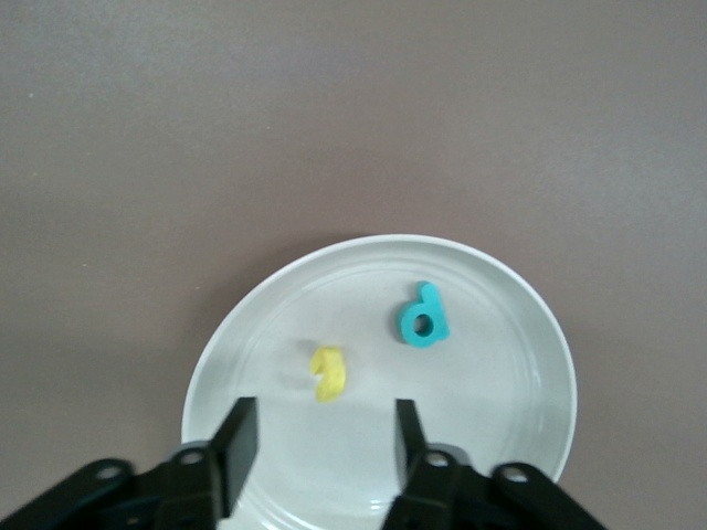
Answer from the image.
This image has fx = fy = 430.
Q1. Forward gap along the gripper's axis between gripper tips and the teal looped letter located at (422, 318)? Report lengths in millimeters. Format: JSON
A1. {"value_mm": 60}

Q2. In the end effector frame, what up/down move lines me up with the teal looped letter located at (422, 318)? Report lengths in millimeters. Format: JSON Positive means down.
A2. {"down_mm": -26}

Q3. How far across, left or right, is the teal looped letter located at (422, 318) from the jaws? Report lengths in millimeters. Format: JSON Count right as positive.
A3. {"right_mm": 45}

Q4. Approach-axis distance from fingertips to the yellow curved letter located at (328, 374), please. Report lengths in millimeters. Format: JSON
A4. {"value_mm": 51}

